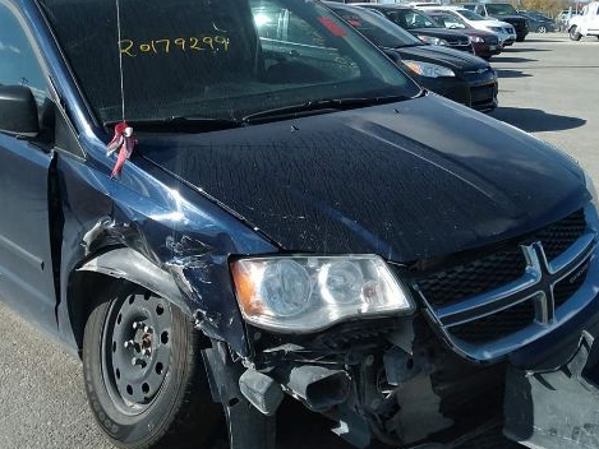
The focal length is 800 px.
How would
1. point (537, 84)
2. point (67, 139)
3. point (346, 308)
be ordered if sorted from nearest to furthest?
point (346, 308) → point (67, 139) → point (537, 84)

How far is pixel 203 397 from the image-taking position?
2774mm

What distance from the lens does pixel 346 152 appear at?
306 centimetres

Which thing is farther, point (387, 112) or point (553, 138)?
point (553, 138)

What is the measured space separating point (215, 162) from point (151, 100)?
0.57 metres

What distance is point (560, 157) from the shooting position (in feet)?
11.5

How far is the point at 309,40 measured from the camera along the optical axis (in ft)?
13.7

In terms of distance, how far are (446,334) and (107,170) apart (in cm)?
133

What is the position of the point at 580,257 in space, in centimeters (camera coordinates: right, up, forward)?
(102, -11, 301)

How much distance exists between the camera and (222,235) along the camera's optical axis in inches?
100

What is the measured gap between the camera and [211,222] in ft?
8.46

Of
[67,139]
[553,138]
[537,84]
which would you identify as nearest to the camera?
[67,139]

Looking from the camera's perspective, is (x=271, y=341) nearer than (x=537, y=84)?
Yes

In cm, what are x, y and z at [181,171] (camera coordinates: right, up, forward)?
(-41, 19, 278)

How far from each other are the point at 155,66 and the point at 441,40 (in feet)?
48.5

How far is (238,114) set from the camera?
10.9 feet

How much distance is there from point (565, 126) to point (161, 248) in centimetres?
945

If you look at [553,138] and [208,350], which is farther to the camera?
[553,138]

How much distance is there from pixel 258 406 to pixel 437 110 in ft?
6.14

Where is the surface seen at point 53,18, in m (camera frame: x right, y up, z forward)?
(-1.07, 0.90, 3.38)

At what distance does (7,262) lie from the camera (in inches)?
141

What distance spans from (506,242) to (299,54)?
5.60 ft

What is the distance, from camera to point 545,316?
2.78 meters
